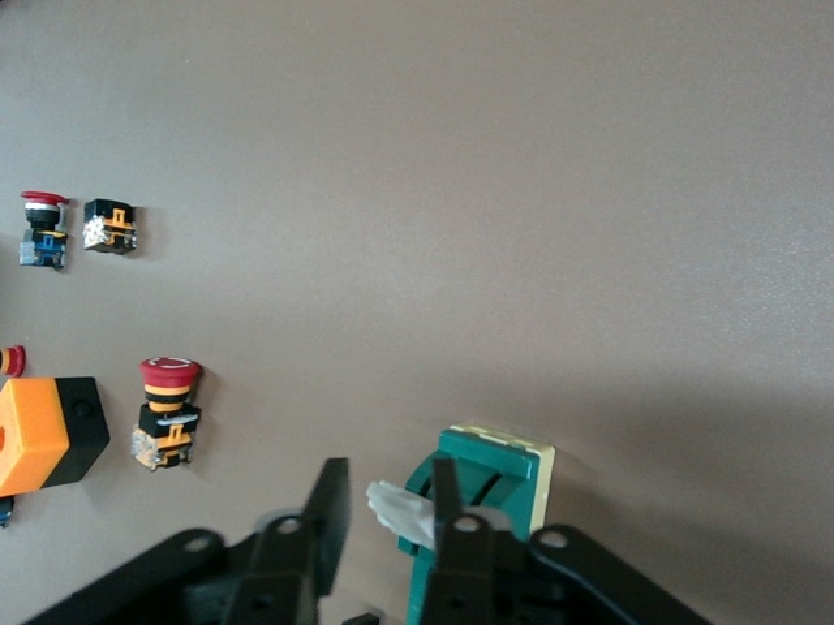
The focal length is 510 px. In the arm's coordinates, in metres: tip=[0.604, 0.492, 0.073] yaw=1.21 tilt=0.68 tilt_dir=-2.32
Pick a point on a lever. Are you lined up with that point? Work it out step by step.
Lever: at (394, 512)
Where the gripper would land, going straight down: (424, 486)
Offset right in the image ≈ -0.008 m
Offset up in the image ≈ -0.008 m
Image right, in the arm's axes = (cos(yaw), sin(yaw)) = (cos(1.21), sin(1.21)) = (0.353, 0.936)
Image up, in the arm's axes = (-sin(yaw), cos(yaw)) = (-0.936, 0.353)
Move = offset right × image right + offset up × image up = -0.008 × (0.353, 0.936) + (-0.008) × (-0.936, 0.353) = (0.005, -0.010) m
Target = tip + move = (0.604, 0.492) + (0.005, -0.010) = (0.609, 0.482) m
Distance to move = √(0.005² + (-0.010)²) = 0.011 m
Lined up (within 0.02 m)? 0.011 < 0.02, so yes
